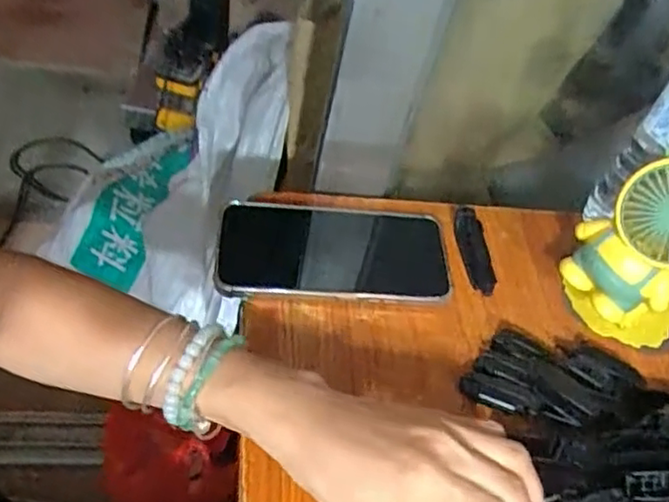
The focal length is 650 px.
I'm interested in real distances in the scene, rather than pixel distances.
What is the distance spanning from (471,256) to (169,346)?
0.24m

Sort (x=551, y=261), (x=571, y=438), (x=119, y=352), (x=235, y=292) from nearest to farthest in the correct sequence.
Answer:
(x=119, y=352) < (x=571, y=438) < (x=235, y=292) < (x=551, y=261)

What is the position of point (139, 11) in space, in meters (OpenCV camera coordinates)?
(-0.491, -0.603, 1.628)

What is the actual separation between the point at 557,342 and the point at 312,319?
17.4 cm

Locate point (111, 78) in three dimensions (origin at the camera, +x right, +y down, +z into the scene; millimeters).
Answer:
(-500, -385, 1444)

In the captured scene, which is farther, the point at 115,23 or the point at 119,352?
the point at 115,23

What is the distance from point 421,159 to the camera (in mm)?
736

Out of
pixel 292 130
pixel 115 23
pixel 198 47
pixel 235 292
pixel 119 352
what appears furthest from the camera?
pixel 115 23

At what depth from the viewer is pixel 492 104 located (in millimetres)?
708

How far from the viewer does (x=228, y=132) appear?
31.79 inches

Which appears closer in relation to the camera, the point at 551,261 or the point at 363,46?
the point at 551,261

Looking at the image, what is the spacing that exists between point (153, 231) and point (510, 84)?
16.93 inches

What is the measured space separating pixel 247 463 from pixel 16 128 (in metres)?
1.27

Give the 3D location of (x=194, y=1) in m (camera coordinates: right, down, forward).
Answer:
(-0.261, -0.465, 1.205)

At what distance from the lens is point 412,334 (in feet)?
1.47

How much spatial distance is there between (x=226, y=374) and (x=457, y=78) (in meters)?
0.47

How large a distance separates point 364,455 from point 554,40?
60.7 cm

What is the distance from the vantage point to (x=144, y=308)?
376 millimetres

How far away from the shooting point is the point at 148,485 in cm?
85.8

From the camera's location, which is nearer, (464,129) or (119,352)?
(119,352)

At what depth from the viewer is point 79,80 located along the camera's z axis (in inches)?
54.86

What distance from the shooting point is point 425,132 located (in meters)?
0.72

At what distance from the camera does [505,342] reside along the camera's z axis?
17.31 inches
